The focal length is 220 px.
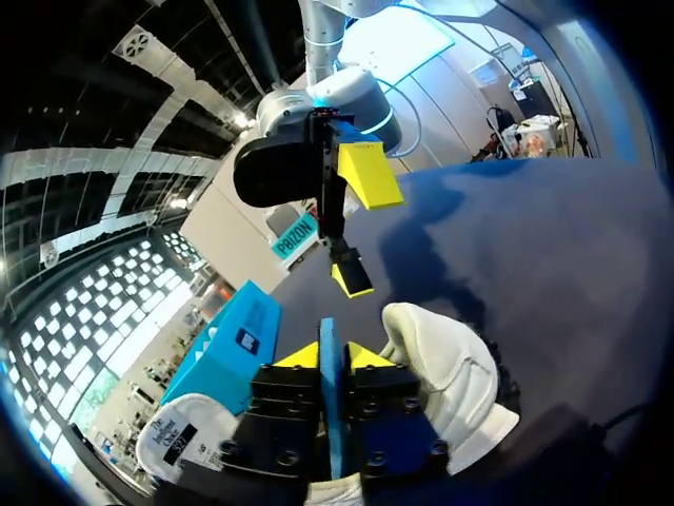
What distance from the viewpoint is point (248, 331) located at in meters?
0.45

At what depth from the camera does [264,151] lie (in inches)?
6.67

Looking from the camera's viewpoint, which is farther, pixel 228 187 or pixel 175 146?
pixel 175 146

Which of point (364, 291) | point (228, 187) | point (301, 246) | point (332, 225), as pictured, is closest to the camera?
point (364, 291)

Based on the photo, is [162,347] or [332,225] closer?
[332,225]

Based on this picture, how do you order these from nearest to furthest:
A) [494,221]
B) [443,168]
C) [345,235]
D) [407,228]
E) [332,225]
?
[332,225] → [494,221] → [407,228] → [443,168] → [345,235]

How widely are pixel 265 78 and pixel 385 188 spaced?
8062mm

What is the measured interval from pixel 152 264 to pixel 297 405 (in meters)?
9.15

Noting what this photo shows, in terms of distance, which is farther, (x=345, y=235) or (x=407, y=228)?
(x=345, y=235)

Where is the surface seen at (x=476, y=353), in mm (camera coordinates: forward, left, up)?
(84, -68, -46)

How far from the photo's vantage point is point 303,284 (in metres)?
0.70

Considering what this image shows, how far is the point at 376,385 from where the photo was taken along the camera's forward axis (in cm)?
7.0

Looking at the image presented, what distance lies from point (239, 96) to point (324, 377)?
8064 mm

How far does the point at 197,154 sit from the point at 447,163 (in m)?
7.58

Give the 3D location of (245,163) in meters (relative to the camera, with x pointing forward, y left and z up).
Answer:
(0.171, 0.078, 0.082)

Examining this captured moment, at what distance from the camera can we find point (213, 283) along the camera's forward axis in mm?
3698

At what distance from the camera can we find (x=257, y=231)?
2.29 meters

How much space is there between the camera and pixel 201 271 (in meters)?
3.63

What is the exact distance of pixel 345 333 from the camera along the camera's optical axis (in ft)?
1.10

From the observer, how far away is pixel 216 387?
0.32 m

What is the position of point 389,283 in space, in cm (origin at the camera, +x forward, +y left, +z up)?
(35.2, -8.7, -4.0)

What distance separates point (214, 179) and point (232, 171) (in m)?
0.26

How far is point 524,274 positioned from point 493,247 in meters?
0.07
